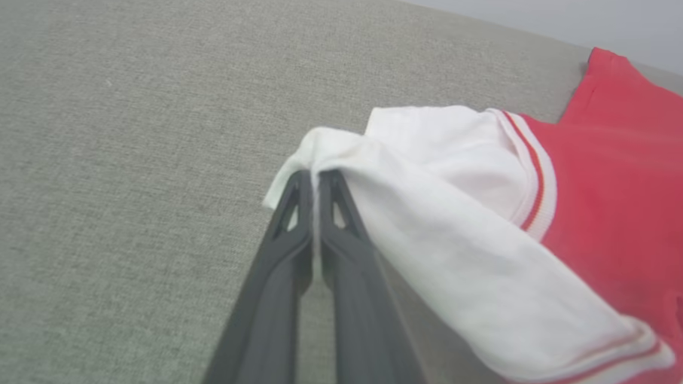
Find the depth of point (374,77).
26 cm

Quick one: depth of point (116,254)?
15 cm

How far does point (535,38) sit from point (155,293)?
41 cm

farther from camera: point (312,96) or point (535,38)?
Point (535,38)

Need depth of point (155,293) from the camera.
15 cm

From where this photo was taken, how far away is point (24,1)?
26 cm

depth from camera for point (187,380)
14 cm

